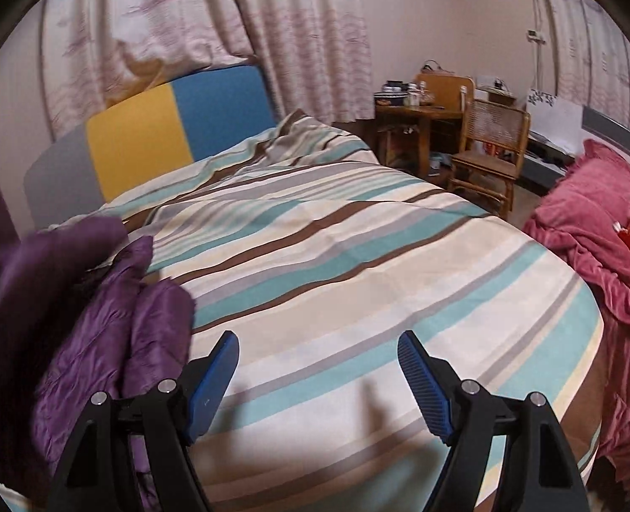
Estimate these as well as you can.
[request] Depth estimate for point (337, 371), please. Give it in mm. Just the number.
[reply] 174
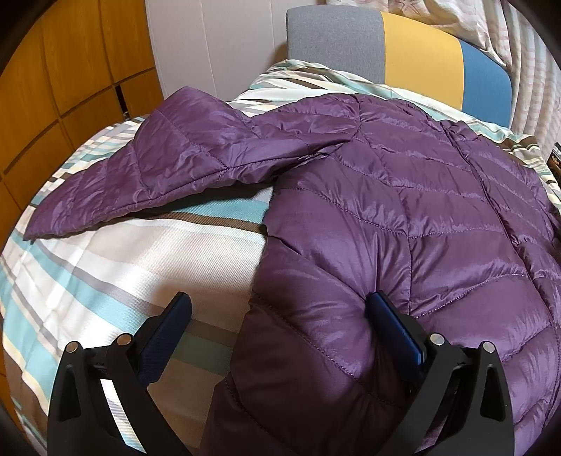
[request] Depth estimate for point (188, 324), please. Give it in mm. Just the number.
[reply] 104
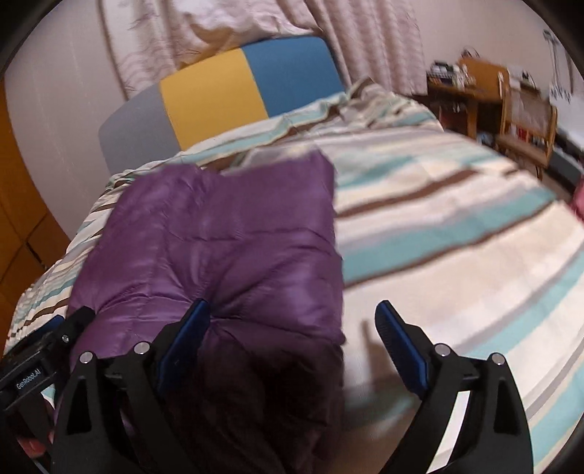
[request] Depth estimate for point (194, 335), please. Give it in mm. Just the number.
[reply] 89
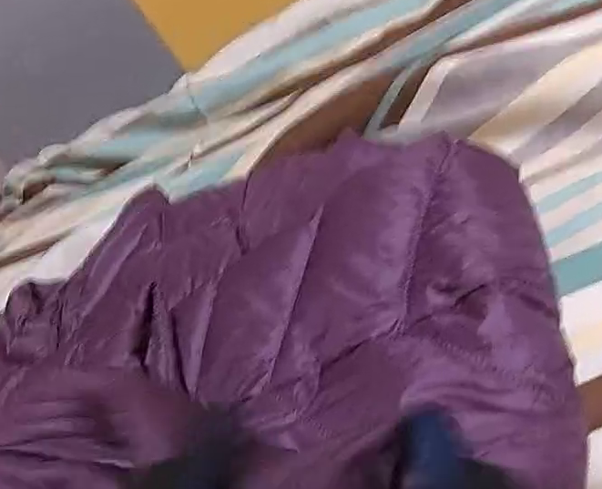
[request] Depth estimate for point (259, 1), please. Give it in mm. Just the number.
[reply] 776
